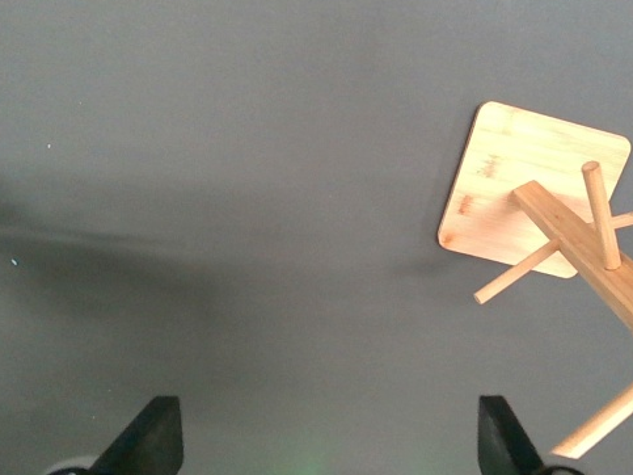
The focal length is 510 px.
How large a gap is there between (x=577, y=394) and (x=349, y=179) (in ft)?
1.267

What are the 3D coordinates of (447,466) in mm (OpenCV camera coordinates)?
(172, 300, 652)

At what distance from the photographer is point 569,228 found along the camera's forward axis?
0.383m

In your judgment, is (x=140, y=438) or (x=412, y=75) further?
(x=412, y=75)

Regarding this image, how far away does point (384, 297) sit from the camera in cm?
58.2

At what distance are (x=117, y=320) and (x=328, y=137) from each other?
340mm

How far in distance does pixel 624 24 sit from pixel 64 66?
0.557m

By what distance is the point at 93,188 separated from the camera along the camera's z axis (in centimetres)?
57.5

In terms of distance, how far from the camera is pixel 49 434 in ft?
2.287

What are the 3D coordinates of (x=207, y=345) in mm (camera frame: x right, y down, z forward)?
(-131, 131, 627)

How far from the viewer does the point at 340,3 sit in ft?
1.589

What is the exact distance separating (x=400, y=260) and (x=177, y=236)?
0.252 metres

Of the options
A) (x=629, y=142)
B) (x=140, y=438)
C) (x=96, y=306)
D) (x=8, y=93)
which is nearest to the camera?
(x=140, y=438)

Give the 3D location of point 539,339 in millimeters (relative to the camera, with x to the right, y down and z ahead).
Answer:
(263, 120, 580)

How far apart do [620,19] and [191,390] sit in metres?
0.630

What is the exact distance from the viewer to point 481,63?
487 millimetres

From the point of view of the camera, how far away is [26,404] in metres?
0.684

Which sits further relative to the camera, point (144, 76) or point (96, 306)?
point (96, 306)

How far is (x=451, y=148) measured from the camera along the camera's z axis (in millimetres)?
518

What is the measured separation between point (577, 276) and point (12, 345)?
0.684m

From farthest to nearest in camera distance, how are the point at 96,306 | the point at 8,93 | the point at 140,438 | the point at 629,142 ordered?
1. the point at 96,306
2. the point at 8,93
3. the point at 629,142
4. the point at 140,438

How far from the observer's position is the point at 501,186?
0.513 meters

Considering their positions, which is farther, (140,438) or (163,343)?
(163,343)
